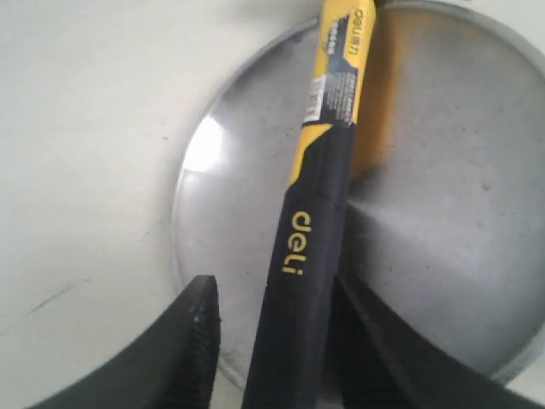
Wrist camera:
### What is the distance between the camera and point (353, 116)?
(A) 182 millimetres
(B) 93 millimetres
A

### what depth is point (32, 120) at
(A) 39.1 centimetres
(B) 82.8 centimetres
A

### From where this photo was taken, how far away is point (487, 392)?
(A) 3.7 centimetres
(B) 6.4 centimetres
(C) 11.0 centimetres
B

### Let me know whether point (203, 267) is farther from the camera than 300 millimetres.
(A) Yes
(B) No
B

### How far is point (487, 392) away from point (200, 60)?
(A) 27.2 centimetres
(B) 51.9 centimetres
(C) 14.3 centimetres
A

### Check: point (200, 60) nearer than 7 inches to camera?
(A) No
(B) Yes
A

